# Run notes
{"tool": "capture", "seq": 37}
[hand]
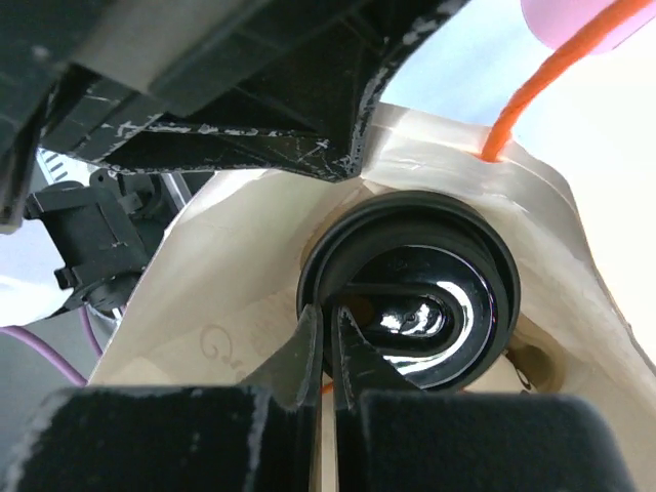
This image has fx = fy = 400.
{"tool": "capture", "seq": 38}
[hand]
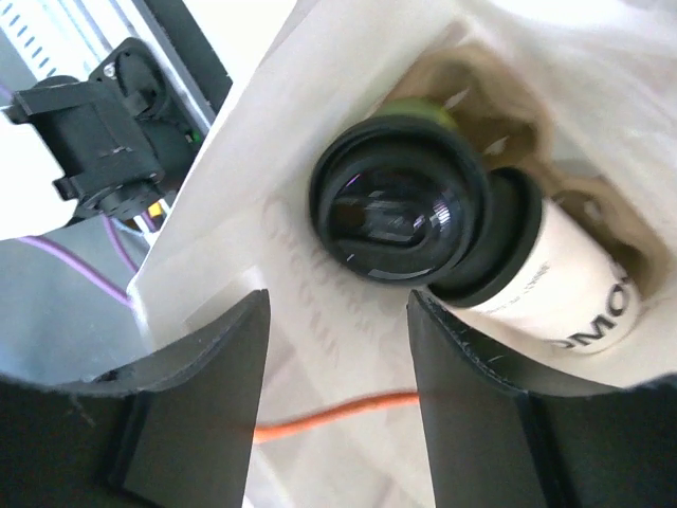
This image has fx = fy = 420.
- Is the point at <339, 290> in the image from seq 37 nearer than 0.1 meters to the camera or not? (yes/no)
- No.
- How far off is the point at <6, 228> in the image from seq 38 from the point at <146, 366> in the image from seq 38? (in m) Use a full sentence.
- The point at <146, 366> in the image from seq 38 and the point at <6, 228> in the image from seq 38 sit about 0.192 meters from each other.
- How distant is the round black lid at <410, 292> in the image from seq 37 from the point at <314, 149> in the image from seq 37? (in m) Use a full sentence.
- The distance from the point at <314, 149> in the image from seq 37 to the round black lid at <410, 292> in the image from seq 37 is 0.072 meters.
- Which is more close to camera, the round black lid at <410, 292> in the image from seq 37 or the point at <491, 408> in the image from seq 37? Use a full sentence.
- Between the point at <491, 408> in the image from seq 37 and the round black lid at <410, 292> in the image from seq 37, the nearer to the camera turns out to be the point at <491, 408> in the image from seq 37.
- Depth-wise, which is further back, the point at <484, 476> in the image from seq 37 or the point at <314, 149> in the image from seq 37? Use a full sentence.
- Out of the point at <484, 476> in the image from seq 37 and the point at <314, 149> in the image from seq 37, the one further from the camera is the point at <314, 149> in the image from seq 37.
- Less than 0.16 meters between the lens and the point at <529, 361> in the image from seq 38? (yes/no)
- Yes.
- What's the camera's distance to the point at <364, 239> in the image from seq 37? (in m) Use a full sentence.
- The camera is separated from the point at <364, 239> in the image from seq 37 by 0.155 meters.
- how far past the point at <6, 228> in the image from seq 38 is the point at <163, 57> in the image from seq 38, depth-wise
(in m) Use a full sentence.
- The distance from the camera to the point at <163, 57> in the image from seq 38 minus the distance to the point at <6, 228> in the image from seq 38 comes out to 0.144 meters.
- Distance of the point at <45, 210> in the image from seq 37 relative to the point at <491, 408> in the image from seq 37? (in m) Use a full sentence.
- Between the point at <491, 408> in the image from seq 37 and the point at <45, 210> in the image from seq 37, the distance is 0.282 meters.
